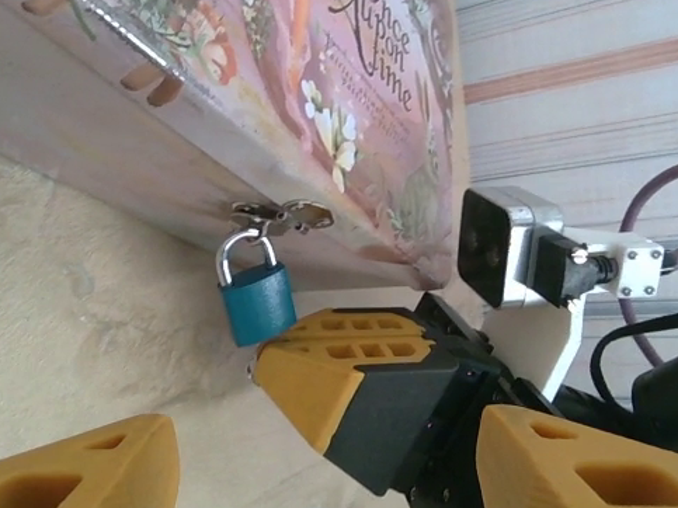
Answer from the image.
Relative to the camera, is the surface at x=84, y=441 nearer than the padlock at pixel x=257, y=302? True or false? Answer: True.
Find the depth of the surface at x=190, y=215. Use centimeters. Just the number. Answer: 19.9
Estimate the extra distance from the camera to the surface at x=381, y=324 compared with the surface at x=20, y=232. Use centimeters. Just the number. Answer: 4.9
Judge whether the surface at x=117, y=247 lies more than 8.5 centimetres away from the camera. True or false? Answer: True.
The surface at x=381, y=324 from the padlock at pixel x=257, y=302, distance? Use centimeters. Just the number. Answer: 5.9
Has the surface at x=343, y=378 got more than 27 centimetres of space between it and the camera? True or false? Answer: False.
